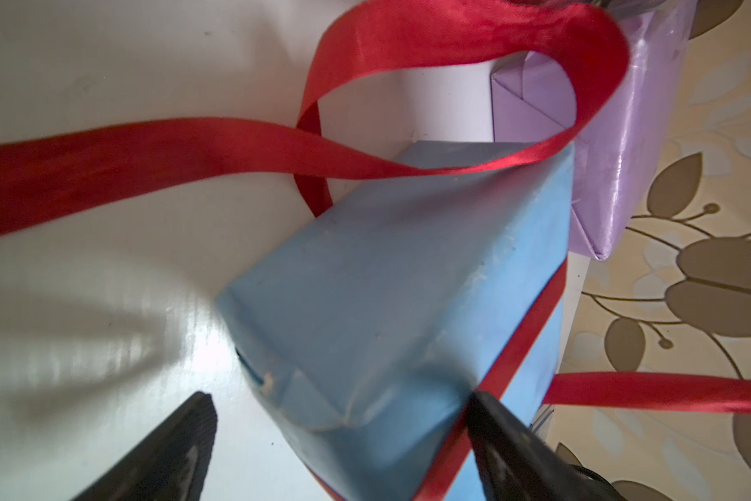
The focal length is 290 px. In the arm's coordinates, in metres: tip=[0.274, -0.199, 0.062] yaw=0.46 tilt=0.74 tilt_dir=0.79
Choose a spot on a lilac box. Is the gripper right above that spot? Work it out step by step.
Lilac box: pixel (619, 145)
Spot straight below the gripper: (341, 406)
Gap right in the picture ~ 0.183 m
Gap up in the picture ~ 0.083 m
Picture right, in the arm's axes = (cos(yaw), sin(yaw)) = (cos(0.46), sin(0.46)) = (0.896, 0.444)
Picture up, in the arm's axes = (-sin(yaw), cos(yaw)) = (-0.444, 0.896)
Move = gap right * picture right + gap up * picture up = 0.183 * (0.896, 0.444) + 0.083 * (-0.444, 0.896) = (0.127, 0.156) m
Target = tip + move = (0.274, -0.199) + (0.127, 0.156) = (0.401, -0.043) m
Distance to move = sqrt(0.127**2 + 0.156**2) = 0.201 m
Lined up (within 0.02 m)? 0.201 >= 0.02, so no
